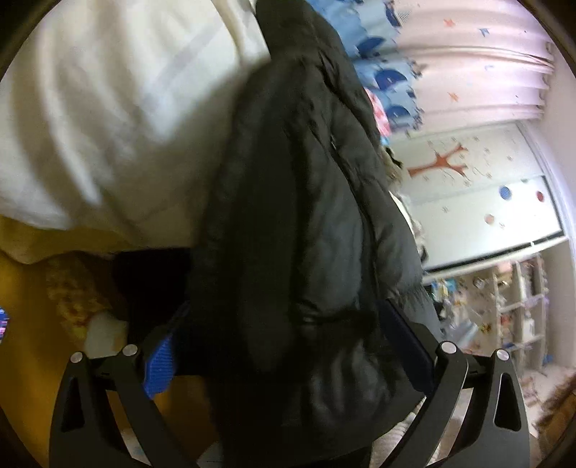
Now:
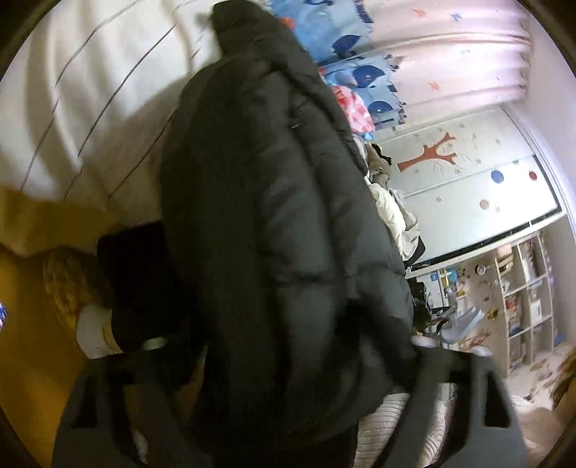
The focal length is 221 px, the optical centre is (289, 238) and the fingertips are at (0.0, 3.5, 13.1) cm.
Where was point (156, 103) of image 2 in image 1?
[196, 121]
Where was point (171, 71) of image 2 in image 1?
[216, 77]
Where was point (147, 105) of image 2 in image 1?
[186, 123]
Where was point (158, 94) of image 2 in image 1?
[200, 108]
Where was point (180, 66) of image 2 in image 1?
[228, 69]
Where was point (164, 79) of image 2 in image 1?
[208, 87]
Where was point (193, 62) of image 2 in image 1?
[243, 65]
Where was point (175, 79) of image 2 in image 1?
[221, 88]
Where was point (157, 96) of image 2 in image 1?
[199, 111]
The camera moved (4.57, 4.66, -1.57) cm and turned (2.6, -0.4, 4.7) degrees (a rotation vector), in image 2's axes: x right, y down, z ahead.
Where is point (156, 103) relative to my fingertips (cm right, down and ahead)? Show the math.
Match in image 1: (196, 121)
Lens distortion: too large to triangulate
Depth ≈ 11.6 cm
Right of the camera ≈ -9.7 cm
Down from the camera ≈ -9.8 cm
From the fingertips = (right, down, depth) − fingertips = (-9.7, -9.8, 11.6) − (0.0, 3.5, 13.1) = (-9.7, -13.3, -1.5) cm
Would closing now pinch that exact spot? no
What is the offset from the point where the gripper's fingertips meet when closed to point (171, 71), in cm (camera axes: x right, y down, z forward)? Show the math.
Match in image 1: (216, 77)
Lens distortion: too large to triangulate
Depth ≈ 11.7 cm
Right of the camera ≈ -9.3 cm
Down from the camera ≈ -13.1 cm
From the fingertips = (right, down, depth) − fingertips = (-9.3, -13.1, 11.7) − (0.0, 3.5, 13.1) = (-9.3, -16.6, -1.4) cm
Would closing now pinch that exact spot? no
